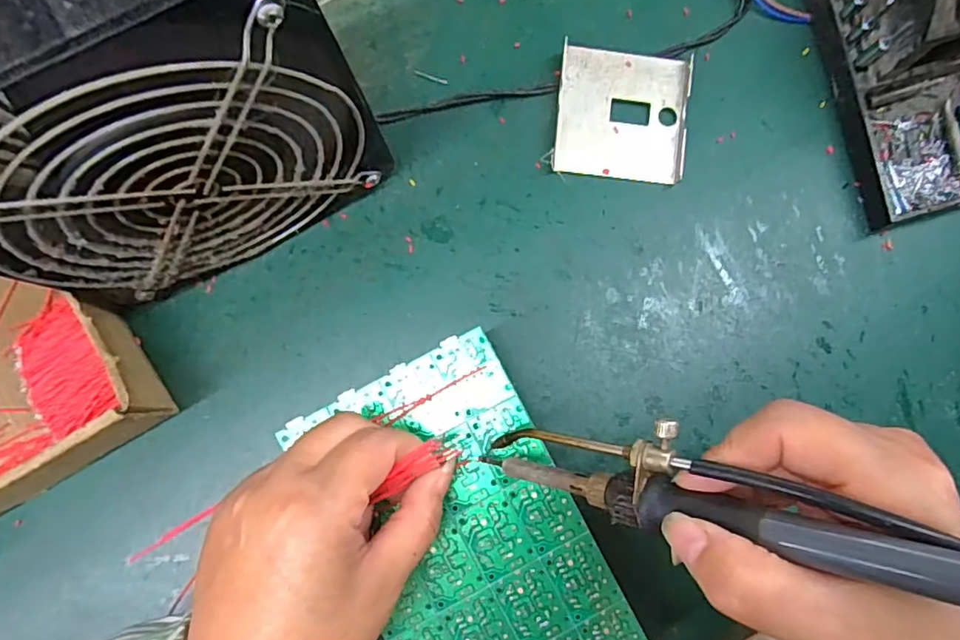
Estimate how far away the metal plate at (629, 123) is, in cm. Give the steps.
Opposite edges: (557, 109), (686, 124)
True span ~ 6.8 cm
Span in the image = sqrt((686 - 557)**2 + (124 - 109)**2) = 130 px
Focal length ~ 570 px
Distance = focal length * true span / span in the image = 570 * 6.8 / 130 = 29.8 cm
